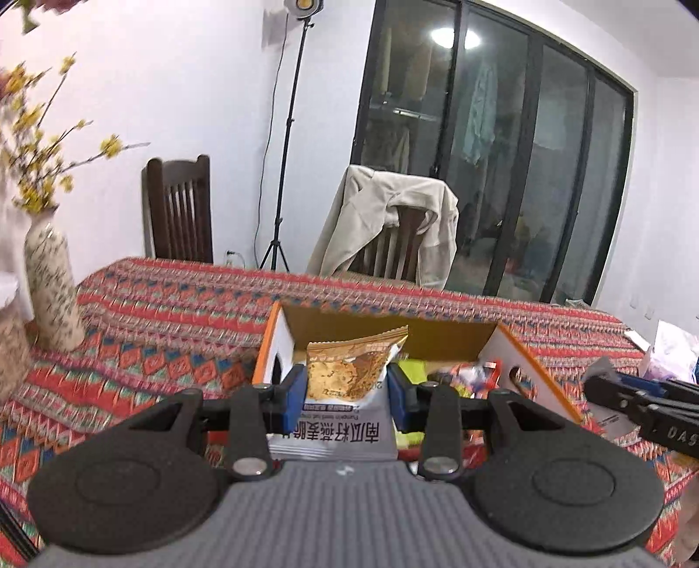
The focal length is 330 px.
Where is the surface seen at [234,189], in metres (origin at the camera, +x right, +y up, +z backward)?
(-0.511, 0.471, -1.380)

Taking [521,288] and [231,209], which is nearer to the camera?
[231,209]

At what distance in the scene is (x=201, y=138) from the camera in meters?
0.95

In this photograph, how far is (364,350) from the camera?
14.1 centimetres

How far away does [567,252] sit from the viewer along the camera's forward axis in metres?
2.21

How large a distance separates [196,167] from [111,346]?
78.8 centimetres

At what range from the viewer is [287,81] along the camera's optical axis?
4.827ft

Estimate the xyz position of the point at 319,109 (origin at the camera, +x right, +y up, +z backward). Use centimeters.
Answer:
(-15.2, 102.2, -161.3)

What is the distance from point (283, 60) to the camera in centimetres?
141.0

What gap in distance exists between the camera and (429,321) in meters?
0.44

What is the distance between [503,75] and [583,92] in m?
0.76

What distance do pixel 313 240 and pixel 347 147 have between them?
1.906 ft

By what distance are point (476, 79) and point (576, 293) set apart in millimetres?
1971

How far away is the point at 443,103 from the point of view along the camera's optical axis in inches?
71.53

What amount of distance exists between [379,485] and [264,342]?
27.5cm

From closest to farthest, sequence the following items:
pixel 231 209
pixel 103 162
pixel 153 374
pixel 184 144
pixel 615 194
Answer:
pixel 153 374, pixel 103 162, pixel 184 144, pixel 231 209, pixel 615 194

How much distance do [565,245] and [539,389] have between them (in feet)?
7.78

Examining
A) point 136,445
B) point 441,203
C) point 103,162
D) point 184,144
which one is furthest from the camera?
point 441,203

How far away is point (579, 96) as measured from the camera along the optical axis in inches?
66.05

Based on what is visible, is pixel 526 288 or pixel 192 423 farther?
pixel 526 288

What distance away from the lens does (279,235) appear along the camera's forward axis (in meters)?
1.84

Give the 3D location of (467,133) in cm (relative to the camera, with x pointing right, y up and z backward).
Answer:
(87.0, 114.7, -205.1)

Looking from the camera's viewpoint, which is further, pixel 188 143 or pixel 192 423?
pixel 188 143
